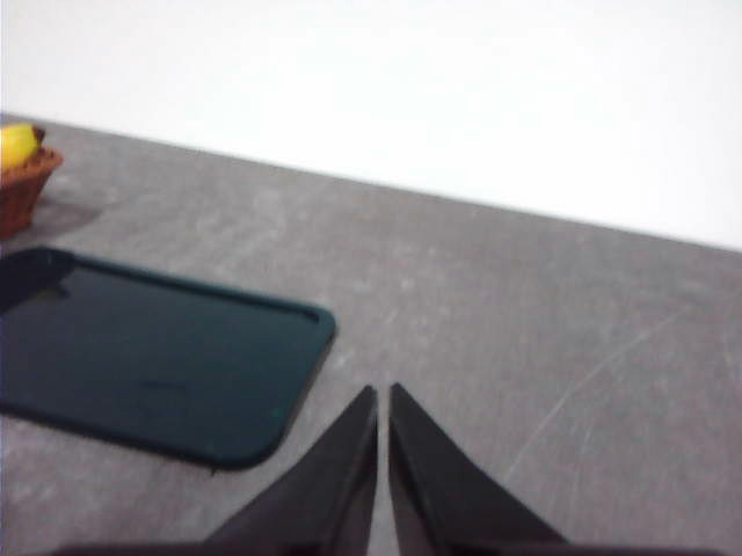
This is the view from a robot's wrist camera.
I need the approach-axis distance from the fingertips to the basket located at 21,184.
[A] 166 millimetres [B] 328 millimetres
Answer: [B]
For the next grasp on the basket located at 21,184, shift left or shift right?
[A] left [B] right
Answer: [A]
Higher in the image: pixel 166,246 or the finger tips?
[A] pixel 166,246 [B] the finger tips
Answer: [A]
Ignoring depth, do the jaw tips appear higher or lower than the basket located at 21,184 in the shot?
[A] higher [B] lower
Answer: [B]
